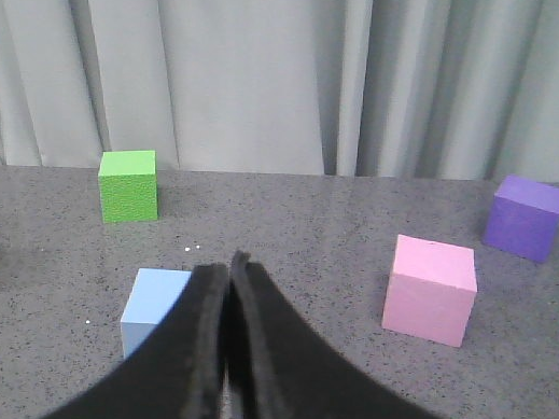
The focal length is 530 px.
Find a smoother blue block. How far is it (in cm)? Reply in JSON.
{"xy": [157, 288], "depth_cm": 40.2}
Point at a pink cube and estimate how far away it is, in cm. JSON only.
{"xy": [433, 284], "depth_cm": 41.7}
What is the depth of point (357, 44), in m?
0.633
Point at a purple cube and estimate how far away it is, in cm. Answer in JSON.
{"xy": [526, 207], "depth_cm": 52.7}
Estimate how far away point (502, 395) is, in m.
0.392
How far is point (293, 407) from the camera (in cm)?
6.0
